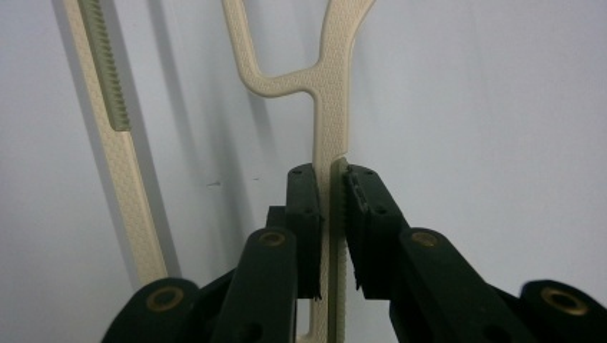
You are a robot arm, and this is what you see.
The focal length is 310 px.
In this image, the depth of the point at [85, 269] is roughly 0.118 metres.
The straight-line distance between the point at [49, 296] and the point at [216, 115] is 0.093 metres.
Relative to the camera, the point at [49, 296] sits at a depth of 0.113 metres.
The point at [136, 267] sits 0.112 metres from the camera.
The camera is separated from the point at [583, 165] by 0.253 metres.
The distance from the camera to the point at [218, 36] minus the distance to the point at [126, 226] comes out to 0.030 metres.
In camera coordinates, the point at [216, 115] has a depth of 0.139 metres.
